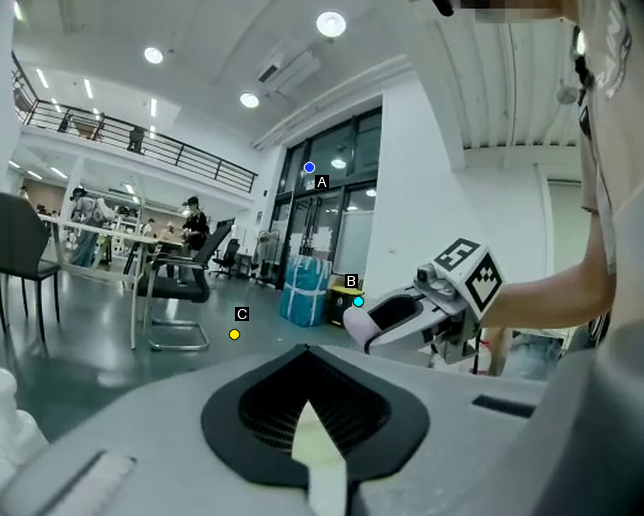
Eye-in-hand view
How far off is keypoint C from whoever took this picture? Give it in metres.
roughly 1.66 m
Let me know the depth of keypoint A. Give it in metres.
roughly 4.83 m
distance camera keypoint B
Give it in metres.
roughly 2.67 m
